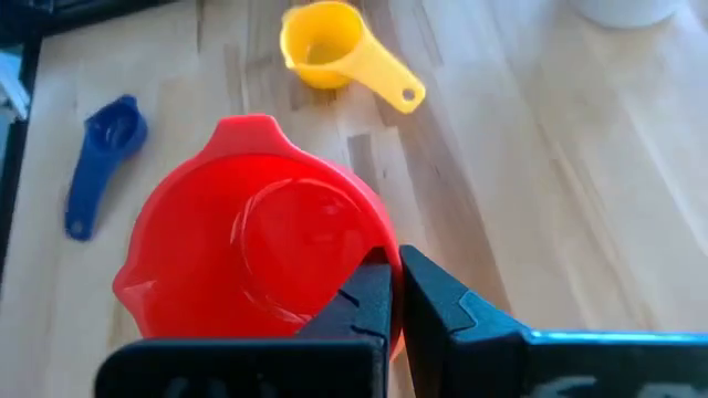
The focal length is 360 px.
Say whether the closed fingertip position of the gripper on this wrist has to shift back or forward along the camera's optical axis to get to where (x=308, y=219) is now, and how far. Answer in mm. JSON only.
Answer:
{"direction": "forward", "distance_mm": 22}

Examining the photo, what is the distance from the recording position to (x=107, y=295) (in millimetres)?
290

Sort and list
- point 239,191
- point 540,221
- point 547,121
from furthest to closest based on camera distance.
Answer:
point 547,121, point 540,221, point 239,191

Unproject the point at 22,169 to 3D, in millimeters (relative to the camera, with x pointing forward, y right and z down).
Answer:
(347, -334, -31)

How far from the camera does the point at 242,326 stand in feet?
0.407

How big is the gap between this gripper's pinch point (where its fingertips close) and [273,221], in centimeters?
5.1

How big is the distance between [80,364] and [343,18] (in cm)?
35.2

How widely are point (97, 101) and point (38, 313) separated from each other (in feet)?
0.683

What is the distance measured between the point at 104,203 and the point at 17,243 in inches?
3.38

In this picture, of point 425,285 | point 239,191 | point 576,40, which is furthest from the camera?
point 576,40

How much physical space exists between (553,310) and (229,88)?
1.093 ft

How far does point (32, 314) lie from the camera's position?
0.294m

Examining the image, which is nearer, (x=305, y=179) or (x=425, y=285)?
(x=425, y=285)

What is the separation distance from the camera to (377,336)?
0.057 meters

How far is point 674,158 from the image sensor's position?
0.264 m

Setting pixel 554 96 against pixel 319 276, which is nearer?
pixel 319 276

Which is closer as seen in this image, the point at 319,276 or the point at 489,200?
the point at 319,276

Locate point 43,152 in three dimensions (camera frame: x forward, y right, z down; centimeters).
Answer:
(35.1, -31.7, -4.9)

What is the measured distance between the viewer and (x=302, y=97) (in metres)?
0.329

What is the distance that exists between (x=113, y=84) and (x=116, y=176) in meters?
0.111

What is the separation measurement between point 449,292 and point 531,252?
0.210m

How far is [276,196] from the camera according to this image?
0.132m

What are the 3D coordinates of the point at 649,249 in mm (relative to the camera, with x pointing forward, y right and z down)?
(246, 199, 33)

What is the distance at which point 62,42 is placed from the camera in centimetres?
40.1

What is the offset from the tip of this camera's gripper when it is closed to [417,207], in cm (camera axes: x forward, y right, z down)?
(17.0, 3.2, -1.4)

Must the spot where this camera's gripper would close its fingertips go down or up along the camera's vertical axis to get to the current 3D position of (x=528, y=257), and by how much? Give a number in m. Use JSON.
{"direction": "down", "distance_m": 0.022}

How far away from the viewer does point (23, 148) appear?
1.166 feet
